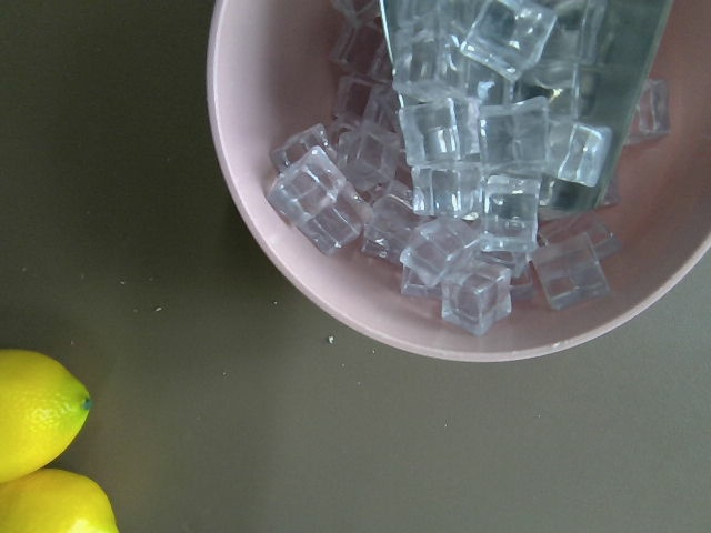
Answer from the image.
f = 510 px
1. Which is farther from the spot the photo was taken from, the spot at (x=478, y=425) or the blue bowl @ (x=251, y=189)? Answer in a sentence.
I don't see any blue bowl in this image.
2. Locate a pink bowl and estimate the distance from the camera (m).
(x=334, y=299), 0.20 metres
